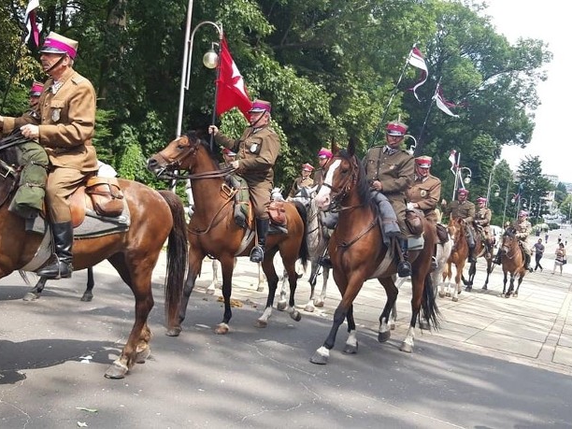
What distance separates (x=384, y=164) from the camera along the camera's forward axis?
8.92 metres

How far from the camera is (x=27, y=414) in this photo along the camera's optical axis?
4856mm

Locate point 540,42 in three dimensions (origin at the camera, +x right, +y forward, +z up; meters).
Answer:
(24.45, 57.56, 16.51)

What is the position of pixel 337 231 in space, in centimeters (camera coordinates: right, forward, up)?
(71, 821, -23)

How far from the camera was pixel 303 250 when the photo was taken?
36.8 ft

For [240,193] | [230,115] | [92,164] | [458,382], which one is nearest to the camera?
[92,164]

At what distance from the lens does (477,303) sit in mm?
15788

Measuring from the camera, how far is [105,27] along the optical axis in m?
22.7

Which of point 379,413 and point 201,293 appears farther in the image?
point 201,293

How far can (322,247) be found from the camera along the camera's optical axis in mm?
11212

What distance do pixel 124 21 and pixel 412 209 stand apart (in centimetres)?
1713

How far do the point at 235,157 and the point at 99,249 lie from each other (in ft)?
12.1

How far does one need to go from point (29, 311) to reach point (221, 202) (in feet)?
9.72

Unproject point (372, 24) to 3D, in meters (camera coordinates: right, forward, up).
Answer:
(4.41, 30.78, 9.66)

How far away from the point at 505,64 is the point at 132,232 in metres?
57.7

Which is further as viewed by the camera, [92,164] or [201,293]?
[201,293]

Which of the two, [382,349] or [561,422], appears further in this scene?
[382,349]

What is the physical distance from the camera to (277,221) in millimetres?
9445

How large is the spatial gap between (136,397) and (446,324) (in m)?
7.28

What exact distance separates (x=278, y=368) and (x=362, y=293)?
7410 mm

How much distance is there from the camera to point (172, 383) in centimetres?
600

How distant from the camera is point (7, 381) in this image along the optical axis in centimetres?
552

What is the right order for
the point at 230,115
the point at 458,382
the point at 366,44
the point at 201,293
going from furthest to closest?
the point at 366,44 → the point at 230,115 → the point at 201,293 → the point at 458,382
